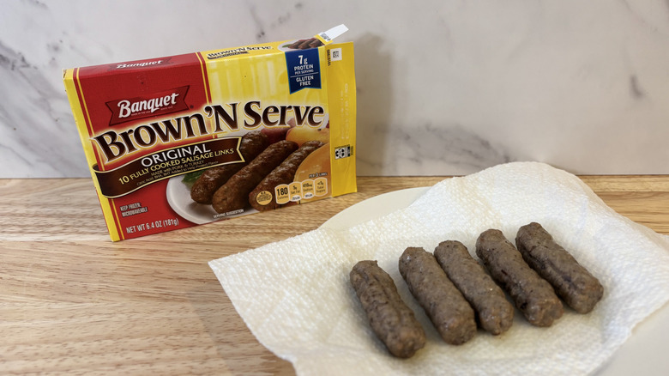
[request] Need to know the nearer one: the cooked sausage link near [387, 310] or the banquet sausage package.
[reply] cooked sausage link
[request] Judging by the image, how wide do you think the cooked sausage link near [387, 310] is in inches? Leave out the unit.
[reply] 0.9
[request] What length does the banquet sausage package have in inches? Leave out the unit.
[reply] 7.5
